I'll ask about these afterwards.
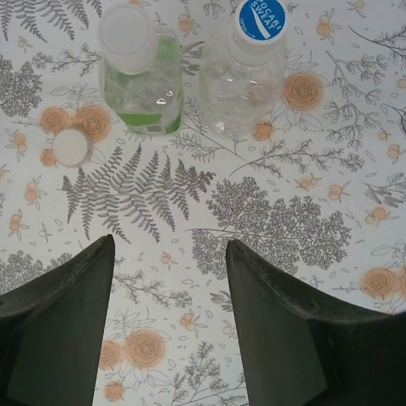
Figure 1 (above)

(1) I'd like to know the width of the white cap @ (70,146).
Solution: About 3.8 centimetres.
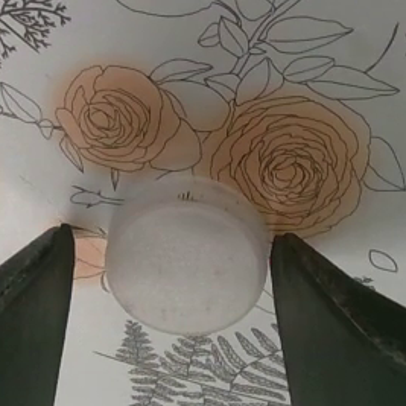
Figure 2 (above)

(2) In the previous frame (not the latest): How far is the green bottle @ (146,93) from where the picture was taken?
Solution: Roughly 22.3 centimetres.
